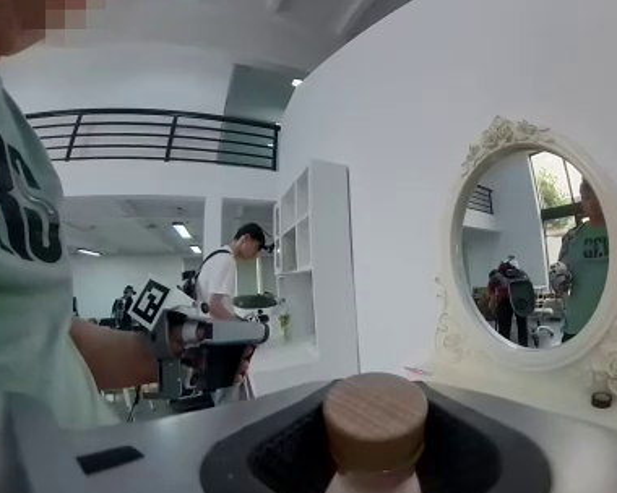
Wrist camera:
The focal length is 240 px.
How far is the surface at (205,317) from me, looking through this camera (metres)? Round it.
0.34 metres

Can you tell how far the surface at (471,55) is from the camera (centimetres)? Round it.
64 centimetres

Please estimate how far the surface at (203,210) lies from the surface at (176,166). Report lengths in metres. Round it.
0.77 metres

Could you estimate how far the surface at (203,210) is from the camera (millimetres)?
3533 millimetres

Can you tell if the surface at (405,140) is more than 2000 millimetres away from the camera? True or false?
false

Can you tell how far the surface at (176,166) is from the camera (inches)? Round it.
136 inches

